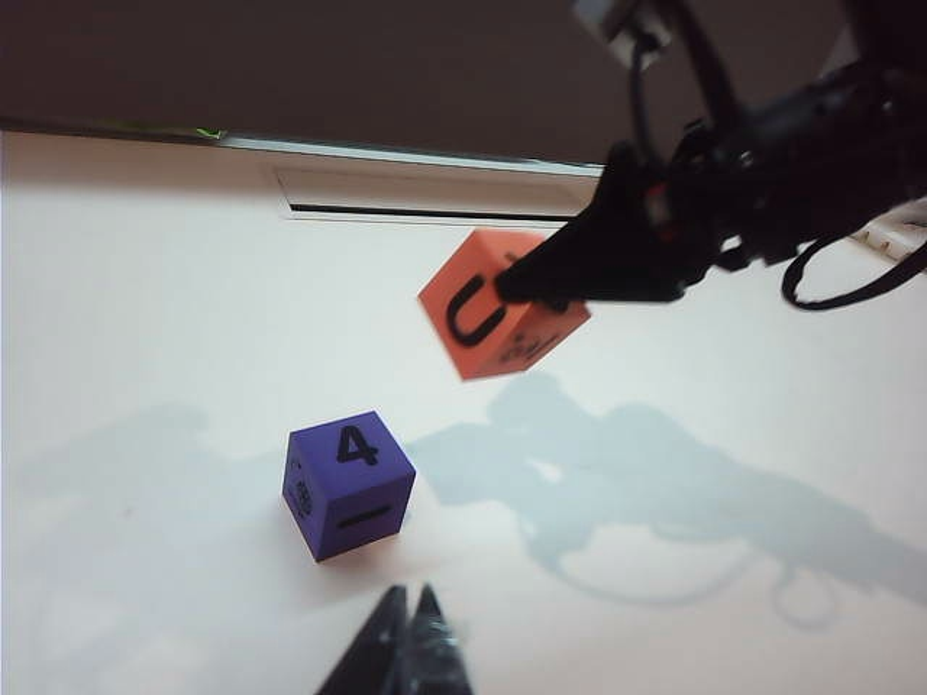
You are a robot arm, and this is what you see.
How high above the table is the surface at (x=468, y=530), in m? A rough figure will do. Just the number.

0.00

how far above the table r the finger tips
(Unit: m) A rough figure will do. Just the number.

0.22

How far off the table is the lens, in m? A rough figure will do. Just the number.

0.31

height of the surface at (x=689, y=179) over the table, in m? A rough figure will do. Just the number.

0.24

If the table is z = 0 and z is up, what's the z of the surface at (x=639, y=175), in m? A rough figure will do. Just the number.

0.24

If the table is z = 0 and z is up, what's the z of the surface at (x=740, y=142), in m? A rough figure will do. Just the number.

0.25

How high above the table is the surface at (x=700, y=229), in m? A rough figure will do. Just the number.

0.23

